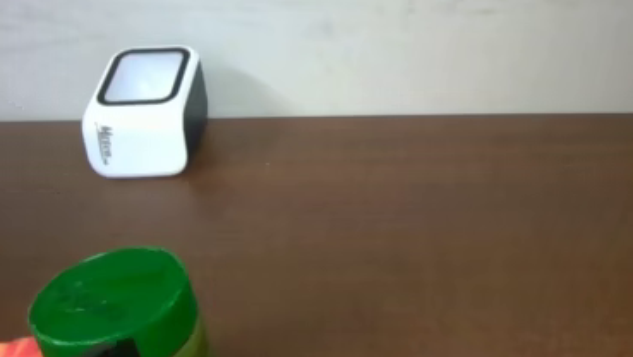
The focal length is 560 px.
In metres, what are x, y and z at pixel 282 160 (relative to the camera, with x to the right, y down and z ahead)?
(-0.031, -0.018, 0.555)

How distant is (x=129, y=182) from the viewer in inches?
21.27

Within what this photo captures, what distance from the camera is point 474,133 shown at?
0.566 meters

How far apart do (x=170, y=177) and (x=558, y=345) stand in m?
0.374

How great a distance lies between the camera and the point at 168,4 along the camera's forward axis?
60.7 cm

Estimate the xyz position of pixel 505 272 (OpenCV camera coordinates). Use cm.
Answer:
(13.0, 6.5, 37.1)

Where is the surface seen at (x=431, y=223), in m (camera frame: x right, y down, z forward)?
(0.091, 0.036, 0.432)

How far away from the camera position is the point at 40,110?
0.693 metres

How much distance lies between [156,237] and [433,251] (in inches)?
8.46

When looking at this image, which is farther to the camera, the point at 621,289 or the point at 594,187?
the point at 594,187

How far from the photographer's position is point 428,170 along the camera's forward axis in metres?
0.506

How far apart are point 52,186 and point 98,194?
0.056 meters

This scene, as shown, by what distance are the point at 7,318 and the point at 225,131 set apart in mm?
291

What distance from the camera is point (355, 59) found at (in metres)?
0.603

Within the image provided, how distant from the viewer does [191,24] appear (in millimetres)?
614

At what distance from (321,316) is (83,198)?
276mm

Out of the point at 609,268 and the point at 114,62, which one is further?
the point at 114,62

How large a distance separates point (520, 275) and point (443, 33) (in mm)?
302

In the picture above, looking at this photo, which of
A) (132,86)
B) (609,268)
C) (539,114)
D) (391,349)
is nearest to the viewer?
(391,349)

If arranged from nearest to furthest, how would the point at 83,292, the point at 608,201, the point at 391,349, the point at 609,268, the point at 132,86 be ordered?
the point at 83,292 < the point at 391,349 < the point at 609,268 < the point at 608,201 < the point at 132,86

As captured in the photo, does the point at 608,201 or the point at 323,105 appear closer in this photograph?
the point at 608,201

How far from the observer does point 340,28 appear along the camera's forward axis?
58.9 cm

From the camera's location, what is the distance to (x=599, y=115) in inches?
22.70
